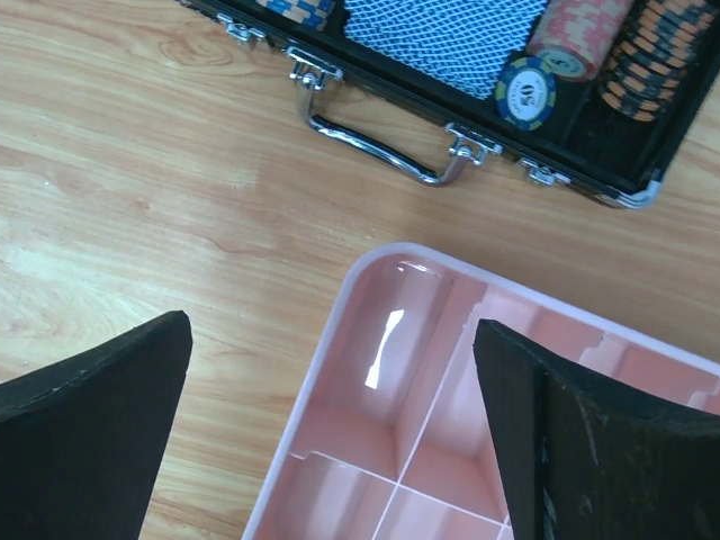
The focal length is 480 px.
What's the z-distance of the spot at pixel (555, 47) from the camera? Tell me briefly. That's 25.1 cm.
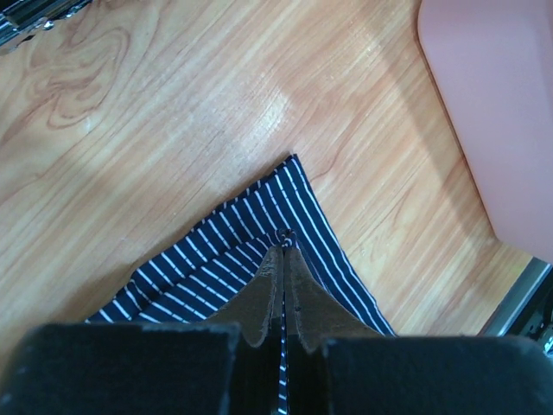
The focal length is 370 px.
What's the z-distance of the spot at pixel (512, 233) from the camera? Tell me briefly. That's 27.4 cm.
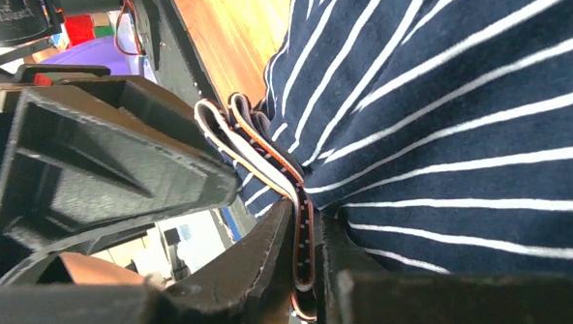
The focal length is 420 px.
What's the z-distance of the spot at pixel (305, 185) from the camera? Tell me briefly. That's 12.9 cm.
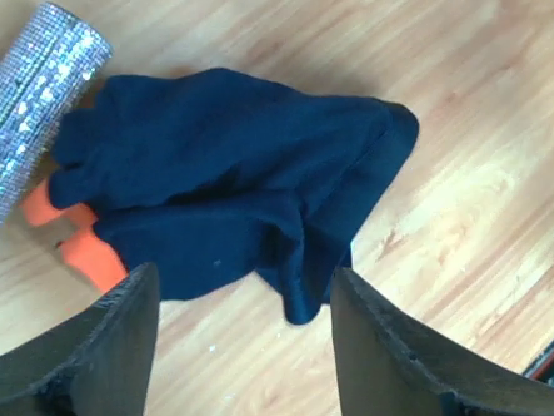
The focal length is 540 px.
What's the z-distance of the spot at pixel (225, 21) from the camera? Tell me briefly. That's 30.3 cm.
